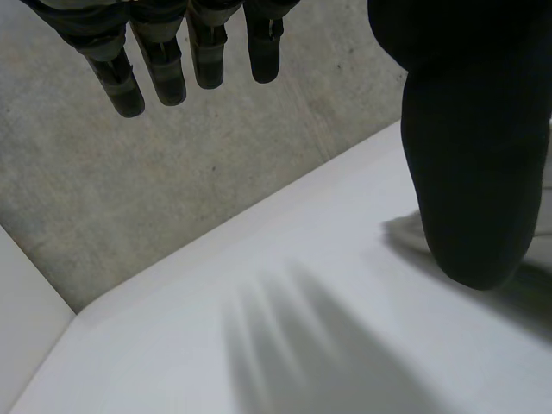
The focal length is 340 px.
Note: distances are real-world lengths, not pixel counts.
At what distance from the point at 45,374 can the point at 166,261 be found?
0.779 feet

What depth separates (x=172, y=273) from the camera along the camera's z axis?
53.5cm

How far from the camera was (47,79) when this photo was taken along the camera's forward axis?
54.8 centimetres

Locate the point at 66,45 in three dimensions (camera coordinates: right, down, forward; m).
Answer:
(-0.341, -0.268, 0.545)

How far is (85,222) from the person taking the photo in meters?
0.604

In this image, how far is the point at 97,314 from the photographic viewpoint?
545mm

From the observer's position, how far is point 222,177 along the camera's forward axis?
64.3 centimetres

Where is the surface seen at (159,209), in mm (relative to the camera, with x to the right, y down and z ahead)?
(-217, -1, 628)

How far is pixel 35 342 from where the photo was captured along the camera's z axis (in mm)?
492

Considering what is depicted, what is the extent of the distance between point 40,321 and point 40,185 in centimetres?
22.6

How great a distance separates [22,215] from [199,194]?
0.988 feet

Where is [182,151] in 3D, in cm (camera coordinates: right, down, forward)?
(-17.2, -10.7, 61.8)

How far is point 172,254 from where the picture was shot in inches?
25.04

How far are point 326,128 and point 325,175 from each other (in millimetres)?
118

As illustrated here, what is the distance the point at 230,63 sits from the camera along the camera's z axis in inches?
23.89

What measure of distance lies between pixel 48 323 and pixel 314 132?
56.7 cm

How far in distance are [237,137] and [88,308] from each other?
413 mm

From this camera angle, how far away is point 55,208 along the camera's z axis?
1.929 ft
